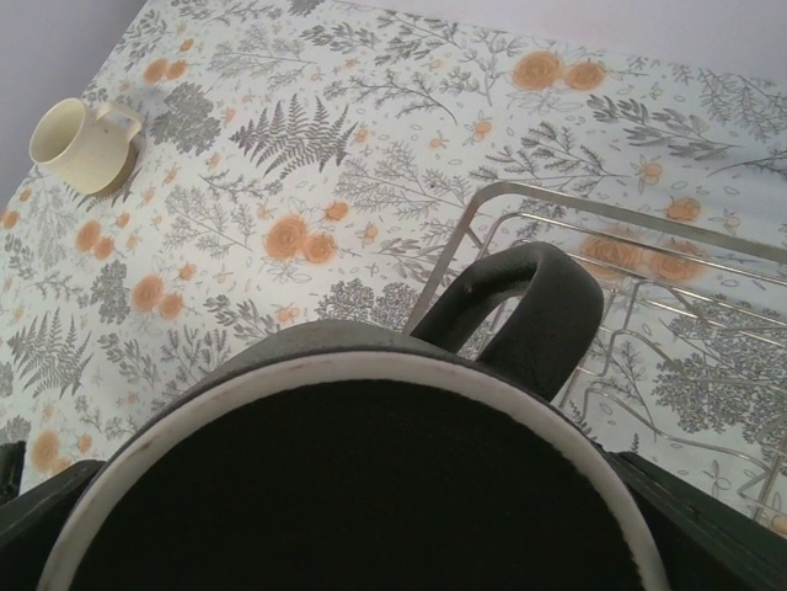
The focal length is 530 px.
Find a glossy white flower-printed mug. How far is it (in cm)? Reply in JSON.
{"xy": [83, 148], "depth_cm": 58.6}
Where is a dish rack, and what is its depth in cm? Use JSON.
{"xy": [716, 387], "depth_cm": 32.2}
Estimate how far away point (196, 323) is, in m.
0.519
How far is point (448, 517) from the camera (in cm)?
7.1
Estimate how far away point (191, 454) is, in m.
0.068
